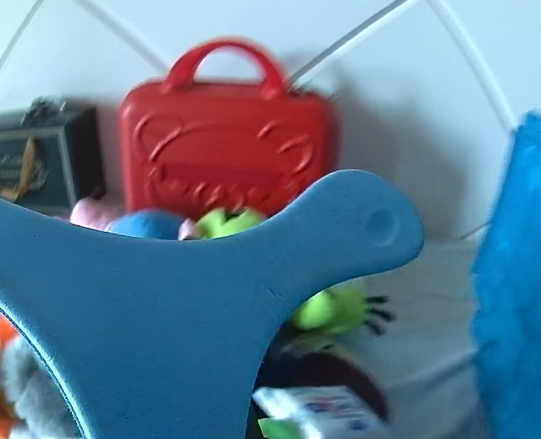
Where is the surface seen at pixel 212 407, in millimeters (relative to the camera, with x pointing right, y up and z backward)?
(-13, -44, -86)

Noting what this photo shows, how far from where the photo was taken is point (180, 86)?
50.6cm

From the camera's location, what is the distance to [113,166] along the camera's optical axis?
72.5cm

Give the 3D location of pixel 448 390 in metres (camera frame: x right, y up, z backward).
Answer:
(0.219, -0.183, -0.406)

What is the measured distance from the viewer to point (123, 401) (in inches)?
3.00

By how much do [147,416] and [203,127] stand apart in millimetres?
454

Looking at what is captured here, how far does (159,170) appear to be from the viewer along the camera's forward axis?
527mm

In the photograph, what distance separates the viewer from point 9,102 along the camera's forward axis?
0.659 meters

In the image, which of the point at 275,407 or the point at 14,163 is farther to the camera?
the point at 14,163

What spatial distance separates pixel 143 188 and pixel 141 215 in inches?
5.24

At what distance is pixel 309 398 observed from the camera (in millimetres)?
297

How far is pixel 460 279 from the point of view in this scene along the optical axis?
0.613 metres

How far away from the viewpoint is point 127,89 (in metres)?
0.652

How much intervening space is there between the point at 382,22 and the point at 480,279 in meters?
0.414

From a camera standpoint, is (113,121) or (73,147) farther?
(113,121)

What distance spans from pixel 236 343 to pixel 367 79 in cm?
61.2

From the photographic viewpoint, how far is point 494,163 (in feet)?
2.156

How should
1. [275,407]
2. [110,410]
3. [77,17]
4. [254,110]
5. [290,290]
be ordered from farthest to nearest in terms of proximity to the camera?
[77,17], [254,110], [275,407], [290,290], [110,410]

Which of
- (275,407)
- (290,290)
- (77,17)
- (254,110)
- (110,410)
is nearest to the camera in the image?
(110,410)

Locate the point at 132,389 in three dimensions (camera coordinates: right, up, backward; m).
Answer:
(-0.030, -0.037, -0.078)

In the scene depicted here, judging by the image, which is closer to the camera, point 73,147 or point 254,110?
point 254,110

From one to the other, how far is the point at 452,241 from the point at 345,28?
42.4cm

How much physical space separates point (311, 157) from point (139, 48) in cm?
35.7
